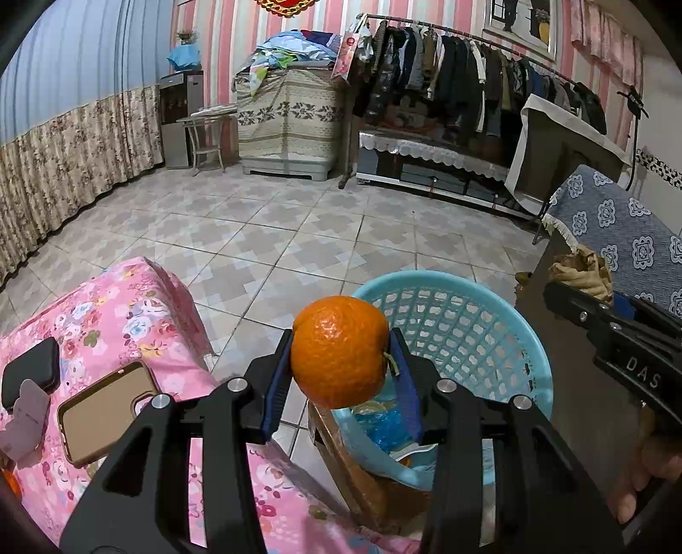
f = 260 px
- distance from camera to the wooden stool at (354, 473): 312 mm
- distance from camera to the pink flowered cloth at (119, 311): 246 mm
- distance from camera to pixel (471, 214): 1744 mm
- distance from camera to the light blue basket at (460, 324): 334 mm
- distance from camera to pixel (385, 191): 1879 mm
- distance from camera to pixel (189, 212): 1447 mm
